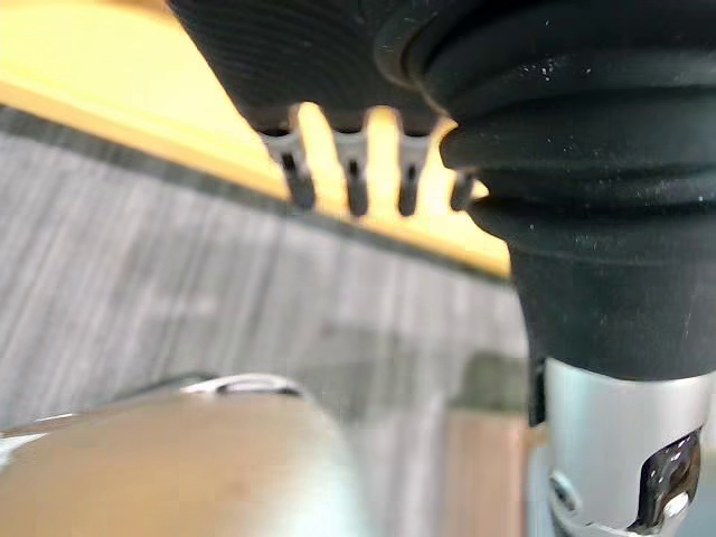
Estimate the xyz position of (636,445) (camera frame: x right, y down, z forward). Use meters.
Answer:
(0.077, 0.049, 0.097)

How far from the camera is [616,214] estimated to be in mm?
60

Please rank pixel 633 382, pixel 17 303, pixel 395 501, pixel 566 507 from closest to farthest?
pixel 633 382, pixel 566 507, pixel 17 303, pixel 395 501

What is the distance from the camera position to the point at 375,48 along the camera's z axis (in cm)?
6.5

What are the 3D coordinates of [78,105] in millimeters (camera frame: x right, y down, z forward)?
(-332, -196, 384)

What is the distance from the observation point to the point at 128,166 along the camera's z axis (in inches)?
19.02

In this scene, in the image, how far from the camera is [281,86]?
0.271 feet

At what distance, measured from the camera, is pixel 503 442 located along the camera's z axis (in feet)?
1.498

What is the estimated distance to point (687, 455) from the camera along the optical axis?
98 mm

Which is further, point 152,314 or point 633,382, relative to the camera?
point 152,314

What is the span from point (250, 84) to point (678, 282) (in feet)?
0.336

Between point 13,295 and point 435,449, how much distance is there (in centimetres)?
61.7

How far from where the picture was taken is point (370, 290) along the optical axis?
1.910ft

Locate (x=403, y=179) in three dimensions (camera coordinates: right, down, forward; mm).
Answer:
(15, -42, 145)

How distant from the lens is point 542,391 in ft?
0.373

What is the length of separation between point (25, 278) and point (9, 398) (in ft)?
0.466

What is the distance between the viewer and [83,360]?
1.361ft

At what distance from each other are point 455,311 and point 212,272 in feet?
1.394

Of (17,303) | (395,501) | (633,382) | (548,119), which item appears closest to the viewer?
(548,119)

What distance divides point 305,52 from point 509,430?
505 millimetres

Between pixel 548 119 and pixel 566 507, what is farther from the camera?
pixel 566 507

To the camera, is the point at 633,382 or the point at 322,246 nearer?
the point at 633,382

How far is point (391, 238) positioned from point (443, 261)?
0.374 ft
